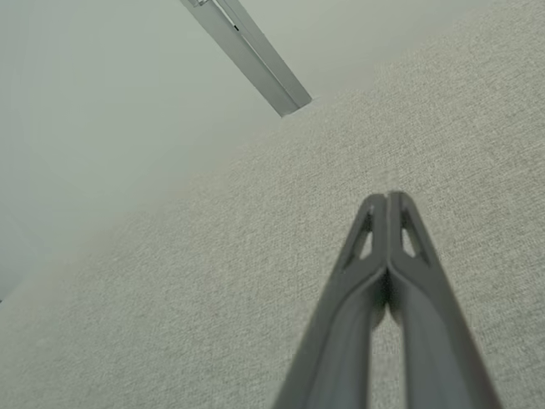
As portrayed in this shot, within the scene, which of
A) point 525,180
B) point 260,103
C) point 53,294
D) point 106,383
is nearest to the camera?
point 525,180

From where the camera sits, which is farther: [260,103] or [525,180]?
[260,103]

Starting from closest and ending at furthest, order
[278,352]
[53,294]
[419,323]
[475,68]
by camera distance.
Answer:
[419,323], [278,352], [475,68], [53,294]

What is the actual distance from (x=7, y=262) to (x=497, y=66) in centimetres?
123.4

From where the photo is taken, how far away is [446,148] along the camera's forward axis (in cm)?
23.1

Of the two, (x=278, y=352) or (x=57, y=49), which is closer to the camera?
(x=278, y=352)

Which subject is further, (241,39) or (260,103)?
(260,103)

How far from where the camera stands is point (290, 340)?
0.725ft

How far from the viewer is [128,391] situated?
0.288 metres

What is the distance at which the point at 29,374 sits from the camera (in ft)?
1.315

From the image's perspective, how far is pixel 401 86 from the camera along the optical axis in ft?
1.036

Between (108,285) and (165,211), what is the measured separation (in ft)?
0.275

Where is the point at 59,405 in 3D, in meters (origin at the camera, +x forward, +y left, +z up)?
(0.333, 0.144, -0.139)

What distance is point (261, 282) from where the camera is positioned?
0.267 m

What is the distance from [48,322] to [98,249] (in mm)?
87

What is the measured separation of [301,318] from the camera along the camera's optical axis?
22.5 centimetres

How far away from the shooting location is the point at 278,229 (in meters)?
0.290

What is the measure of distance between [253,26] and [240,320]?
21.65 inches

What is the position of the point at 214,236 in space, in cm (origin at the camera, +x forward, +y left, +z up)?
(34.0, 4.2, -2.5)

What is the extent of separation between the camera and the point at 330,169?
29.6 centimetres

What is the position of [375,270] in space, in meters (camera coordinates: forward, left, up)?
(0.077, -0.020, -0.013)

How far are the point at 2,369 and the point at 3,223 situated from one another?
2.366ft
